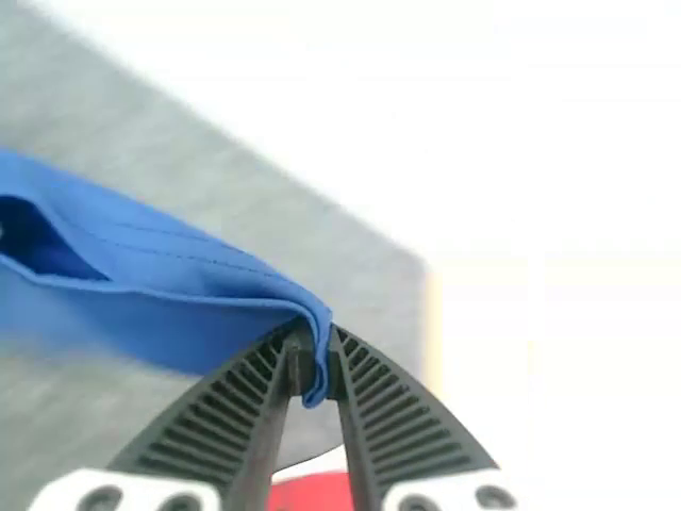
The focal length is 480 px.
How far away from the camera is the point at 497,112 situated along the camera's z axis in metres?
0.47

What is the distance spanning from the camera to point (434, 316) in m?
0.67

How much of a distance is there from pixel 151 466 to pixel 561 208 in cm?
56.2

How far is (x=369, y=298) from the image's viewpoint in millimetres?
599

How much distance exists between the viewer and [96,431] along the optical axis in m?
0.35

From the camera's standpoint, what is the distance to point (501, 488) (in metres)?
0.07

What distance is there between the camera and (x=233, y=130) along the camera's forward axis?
529mm

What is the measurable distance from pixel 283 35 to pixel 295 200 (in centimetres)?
19.4

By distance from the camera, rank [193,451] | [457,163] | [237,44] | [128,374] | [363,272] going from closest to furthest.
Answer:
[193,451] → [128,374] → [237,44] → [457,163] → [363,272]

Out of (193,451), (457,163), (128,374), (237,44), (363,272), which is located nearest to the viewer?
(193,451)

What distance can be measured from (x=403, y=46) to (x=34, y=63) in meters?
0.33

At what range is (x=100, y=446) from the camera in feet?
1.13

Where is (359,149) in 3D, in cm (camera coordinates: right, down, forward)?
(0.9, -11.8, 53.0)

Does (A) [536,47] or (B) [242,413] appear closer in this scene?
(B) [242,413]

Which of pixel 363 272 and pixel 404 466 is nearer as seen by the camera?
pixel 404 466

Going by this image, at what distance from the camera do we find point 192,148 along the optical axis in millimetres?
504

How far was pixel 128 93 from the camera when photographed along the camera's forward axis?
0.47m

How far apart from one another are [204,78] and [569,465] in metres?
0.55

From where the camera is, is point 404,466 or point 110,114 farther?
point 110,114

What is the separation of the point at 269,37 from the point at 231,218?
0.18m

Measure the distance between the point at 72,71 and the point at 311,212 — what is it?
0.914 feet

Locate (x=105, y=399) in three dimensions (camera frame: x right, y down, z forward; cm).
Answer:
(-18.2, 10.7, 35.9)

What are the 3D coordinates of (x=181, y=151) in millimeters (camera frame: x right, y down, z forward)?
(-173, -107, 492)
